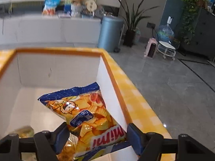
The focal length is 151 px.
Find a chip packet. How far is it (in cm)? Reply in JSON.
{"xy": [85, 113], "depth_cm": 12.4}
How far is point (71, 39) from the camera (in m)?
1.75
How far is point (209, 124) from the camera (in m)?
1.02
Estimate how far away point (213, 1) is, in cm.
190.5
